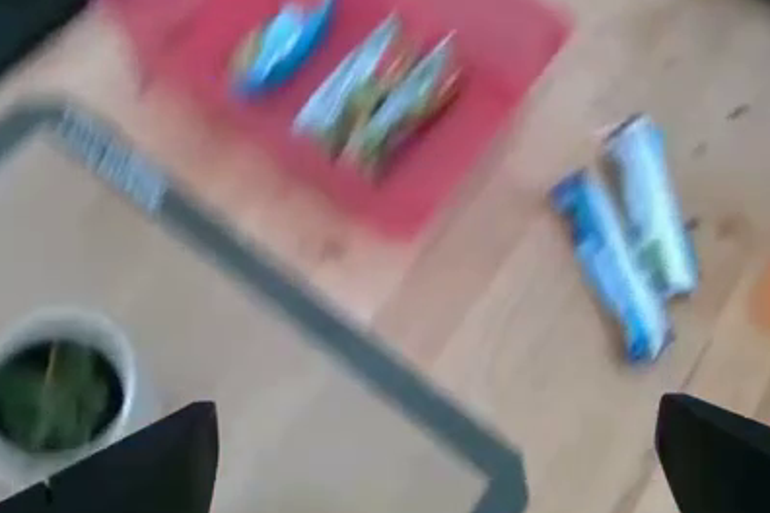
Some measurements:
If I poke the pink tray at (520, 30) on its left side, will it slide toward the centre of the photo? no
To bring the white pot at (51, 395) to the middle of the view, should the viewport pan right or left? left
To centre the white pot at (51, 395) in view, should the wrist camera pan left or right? left
